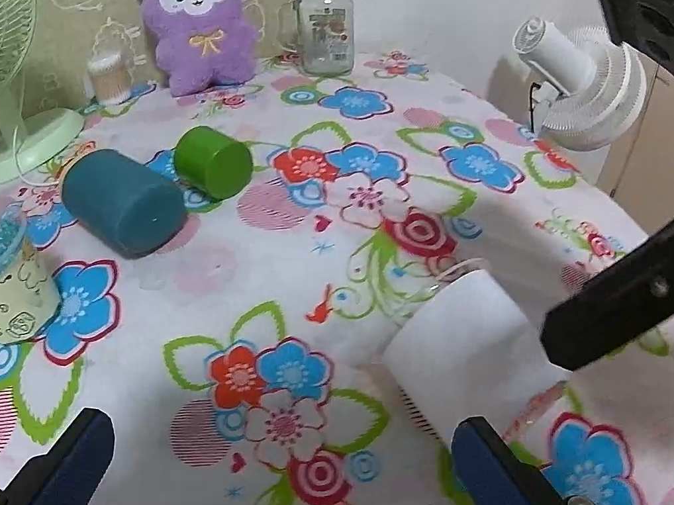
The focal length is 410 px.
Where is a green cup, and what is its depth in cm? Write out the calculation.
Pixel: (214, 163)
Edges: (200, 192), (226, 135)
Size in pixels = sqrt((226 - 200)**2 + (192 - 135)**2) = 63 px
Actual size ~ 4.9 cm
Distance = focal length * actual size / size in pixels = 410 * 4.9 / 63 = 31.9 cm
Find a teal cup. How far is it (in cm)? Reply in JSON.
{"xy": [124, 202], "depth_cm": 25.3}
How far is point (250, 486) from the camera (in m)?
0.180
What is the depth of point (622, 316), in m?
0.081
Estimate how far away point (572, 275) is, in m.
0.240
